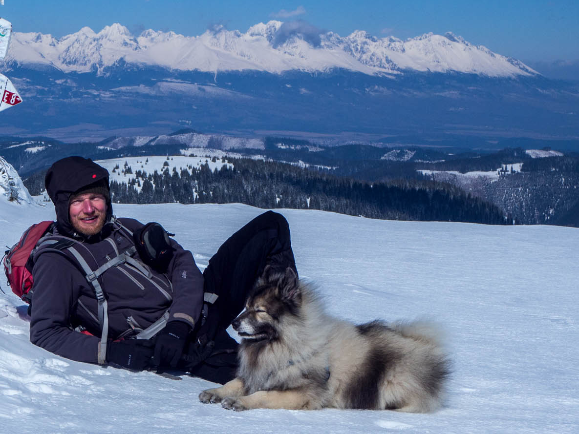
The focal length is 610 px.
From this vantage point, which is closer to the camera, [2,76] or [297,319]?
[297,319]

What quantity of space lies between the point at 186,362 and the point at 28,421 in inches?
64.9

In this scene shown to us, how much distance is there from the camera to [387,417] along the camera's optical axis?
408cm

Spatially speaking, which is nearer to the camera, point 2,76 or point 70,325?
point 70,325

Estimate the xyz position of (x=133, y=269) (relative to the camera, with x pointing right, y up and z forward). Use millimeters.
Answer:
(-1170, -397, 4499)

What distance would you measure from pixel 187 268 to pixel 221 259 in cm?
40

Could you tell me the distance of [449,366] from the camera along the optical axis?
4.64 meters

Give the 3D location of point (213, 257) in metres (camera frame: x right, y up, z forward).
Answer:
(-0.62, -0.33, 4.91)

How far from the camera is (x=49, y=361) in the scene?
4.11m

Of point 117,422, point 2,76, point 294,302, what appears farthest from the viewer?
point 2,76

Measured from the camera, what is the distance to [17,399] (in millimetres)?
3426

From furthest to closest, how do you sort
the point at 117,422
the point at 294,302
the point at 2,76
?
the point at 2,76 → the point at 294,302 → the point at 117,422

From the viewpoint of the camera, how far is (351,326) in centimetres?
436

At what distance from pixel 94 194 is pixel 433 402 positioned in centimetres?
281

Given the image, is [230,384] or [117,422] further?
[230,384]

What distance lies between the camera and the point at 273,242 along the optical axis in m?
4.72

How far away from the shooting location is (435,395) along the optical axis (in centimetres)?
432

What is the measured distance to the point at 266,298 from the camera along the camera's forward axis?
4.04 metres

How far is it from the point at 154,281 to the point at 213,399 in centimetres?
103

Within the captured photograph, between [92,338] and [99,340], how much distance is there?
0.20 feet

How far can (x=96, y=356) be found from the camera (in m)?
4.23

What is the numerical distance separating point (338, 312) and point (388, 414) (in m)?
3.75

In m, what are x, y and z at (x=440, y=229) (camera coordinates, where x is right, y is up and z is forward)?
(4.24, -0.33, 17.76)
